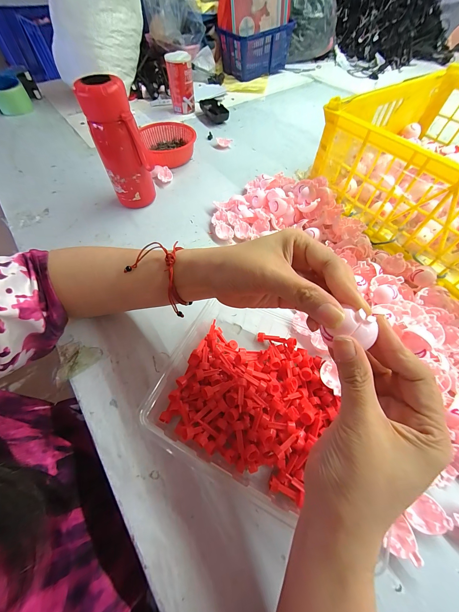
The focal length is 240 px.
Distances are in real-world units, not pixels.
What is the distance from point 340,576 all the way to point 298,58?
131.1 centimetres

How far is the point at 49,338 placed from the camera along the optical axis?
27.1cm

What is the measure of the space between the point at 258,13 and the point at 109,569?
126.7 centimetres

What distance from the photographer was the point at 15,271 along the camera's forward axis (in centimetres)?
23.6

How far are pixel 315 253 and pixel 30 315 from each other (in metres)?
0.274

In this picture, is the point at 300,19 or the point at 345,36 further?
the point at 345,36

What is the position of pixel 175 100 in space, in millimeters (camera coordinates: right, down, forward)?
(-147, -566, 624)

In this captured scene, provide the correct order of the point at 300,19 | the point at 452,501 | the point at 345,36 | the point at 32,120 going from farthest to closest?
the point at 345,36 → the point at 300,19 → the point at 32,120 → the point at 452,501

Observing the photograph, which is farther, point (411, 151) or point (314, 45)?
point (314, 45)

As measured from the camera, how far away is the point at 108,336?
0.312 m

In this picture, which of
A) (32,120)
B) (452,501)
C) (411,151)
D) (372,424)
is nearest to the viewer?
(372,424)

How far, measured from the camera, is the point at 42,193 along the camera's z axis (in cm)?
46.6

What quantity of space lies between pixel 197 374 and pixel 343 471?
16.1cm

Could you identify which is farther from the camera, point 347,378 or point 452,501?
point 452,501

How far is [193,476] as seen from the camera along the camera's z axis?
0.236m

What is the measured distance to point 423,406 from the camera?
14.3cm

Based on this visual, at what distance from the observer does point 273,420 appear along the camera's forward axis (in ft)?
0.811

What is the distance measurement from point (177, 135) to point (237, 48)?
1.498 feet

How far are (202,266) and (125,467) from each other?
0.700ft

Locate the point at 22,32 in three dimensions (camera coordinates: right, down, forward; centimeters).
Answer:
(-145.4, -192.3, 156.7)

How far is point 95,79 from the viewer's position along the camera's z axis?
0.313 metres

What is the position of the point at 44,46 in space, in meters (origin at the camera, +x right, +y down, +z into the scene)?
(-1.279, -1.797, 1.547)

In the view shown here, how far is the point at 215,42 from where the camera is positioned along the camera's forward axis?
748mm
